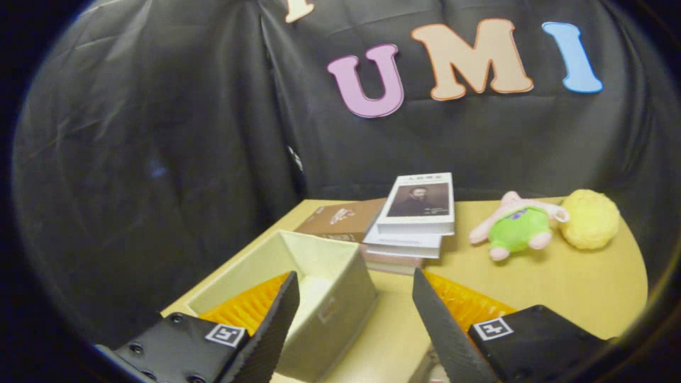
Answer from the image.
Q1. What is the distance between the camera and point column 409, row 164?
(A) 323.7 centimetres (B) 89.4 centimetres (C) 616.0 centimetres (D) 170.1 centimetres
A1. B

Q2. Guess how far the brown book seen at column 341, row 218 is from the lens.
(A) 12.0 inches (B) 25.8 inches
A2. B

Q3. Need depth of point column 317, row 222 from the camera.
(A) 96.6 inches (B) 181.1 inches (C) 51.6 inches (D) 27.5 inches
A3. D

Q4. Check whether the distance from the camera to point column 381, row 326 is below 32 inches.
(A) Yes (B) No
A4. A

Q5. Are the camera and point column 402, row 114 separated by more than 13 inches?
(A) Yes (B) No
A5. A

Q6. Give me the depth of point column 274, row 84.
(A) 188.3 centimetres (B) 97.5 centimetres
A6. B

